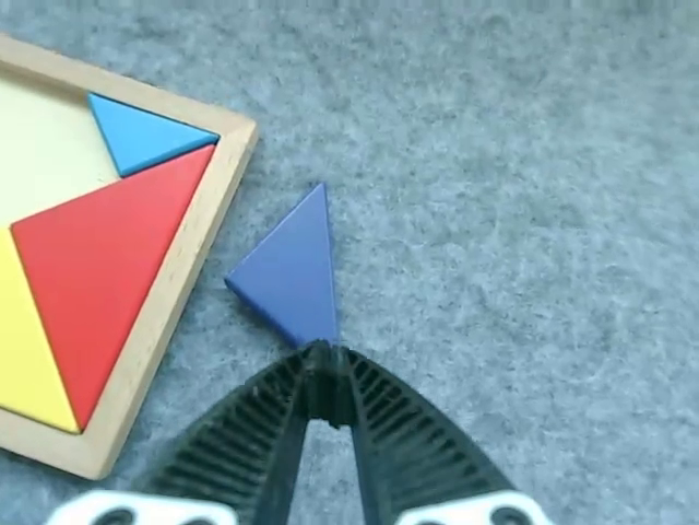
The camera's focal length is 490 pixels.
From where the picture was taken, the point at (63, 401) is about 142 millimeters away.
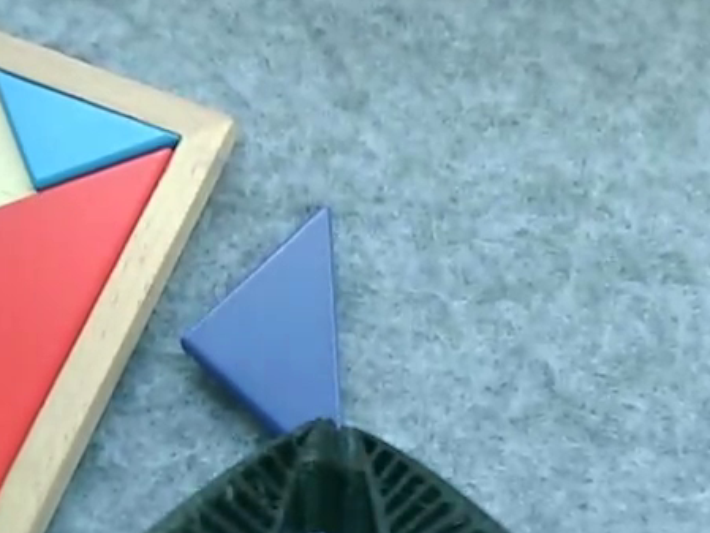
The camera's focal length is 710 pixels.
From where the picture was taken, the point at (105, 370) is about 153 millimeters away.
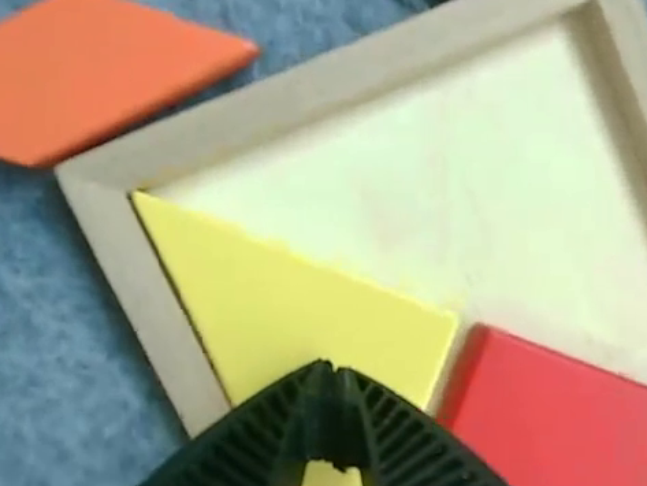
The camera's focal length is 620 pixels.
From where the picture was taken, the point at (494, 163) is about 128 millimeters away.
